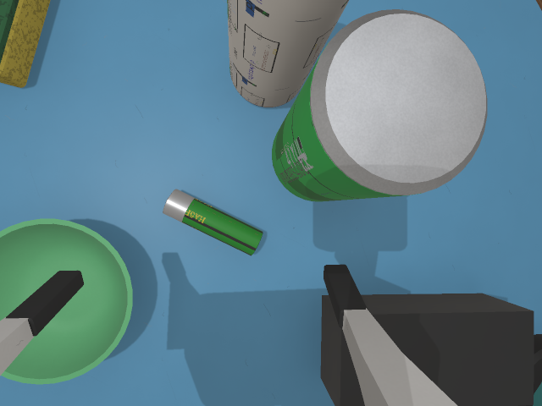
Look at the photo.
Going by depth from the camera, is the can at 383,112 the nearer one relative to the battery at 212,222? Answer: yes
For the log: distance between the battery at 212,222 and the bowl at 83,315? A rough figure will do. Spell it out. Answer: one hundred five millimetres
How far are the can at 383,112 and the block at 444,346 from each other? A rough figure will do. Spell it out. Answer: one hundred sixty-two millimetres
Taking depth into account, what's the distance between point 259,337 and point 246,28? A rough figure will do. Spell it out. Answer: one hundred ninety-one millimetres
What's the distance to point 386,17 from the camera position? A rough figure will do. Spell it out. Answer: one hundred six millimetres
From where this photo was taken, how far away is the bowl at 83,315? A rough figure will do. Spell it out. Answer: two hundred four millimetres
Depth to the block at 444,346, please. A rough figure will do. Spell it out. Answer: one hundred ninety-two millimetres
